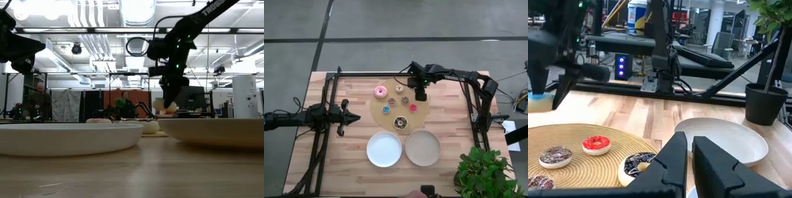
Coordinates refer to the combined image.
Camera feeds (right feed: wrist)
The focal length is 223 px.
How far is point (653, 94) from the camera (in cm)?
86.8
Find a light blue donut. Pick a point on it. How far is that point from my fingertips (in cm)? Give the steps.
Where the fingertips would meet: pixel (692, 142), depth ~ 11.0 cm
Light blue donut: pixel (528, 101), depth ~ 38.9 cm
Forward = object depth - fingertip depth = 38.9 - 11.0 = 27.9 cm
Right of the fingertips ~ -26.3 cm
Down from the fingertips ~ -2.3 cm
Total distance = sqrt(forward**2 + right**2 + down**2) = sqrt(27.9**2 + (-26.3)**2 + (-2.3)**2) = 38.4 cm
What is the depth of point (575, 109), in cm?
68.3
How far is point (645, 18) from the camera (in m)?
2.03
